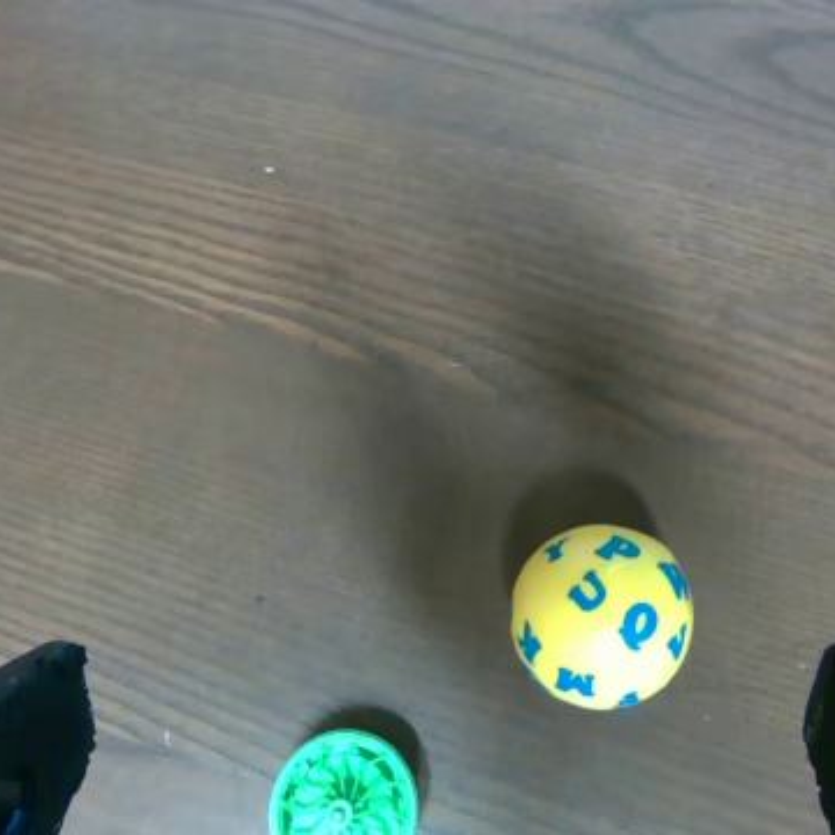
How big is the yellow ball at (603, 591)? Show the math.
True size ≈ 6.2 cm
Edges: (603, 525), (603, 708)
Size in pixels = 708 - 525 = 183 px
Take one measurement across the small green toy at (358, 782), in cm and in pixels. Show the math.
True size ≈ 4.8 cm
Edges: (277, 782), (414, 782)
Size in pixels = 414 - 277 = 137 px
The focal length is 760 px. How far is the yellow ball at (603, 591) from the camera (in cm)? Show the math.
Distance = focal length × true size / size in pixels = 760 × 6.2 / 183 = 25.7 cm
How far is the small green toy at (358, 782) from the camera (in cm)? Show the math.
Distance = focal length × true size / size in pixels = 760 × 4.8 / 137 = 26.6 cm
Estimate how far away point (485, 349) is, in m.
0.357
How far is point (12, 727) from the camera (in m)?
0.081
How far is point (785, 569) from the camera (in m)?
0.318
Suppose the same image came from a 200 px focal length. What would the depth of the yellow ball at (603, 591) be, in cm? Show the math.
Distance = focal length × true size / size in pixels = 200 × 6.2 / 183 = 6.8 cm
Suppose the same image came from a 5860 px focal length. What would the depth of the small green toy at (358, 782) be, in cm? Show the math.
Distance = focal length × true size / size in pixels = 5860 × 4.8 / 137 = 205.3 cm
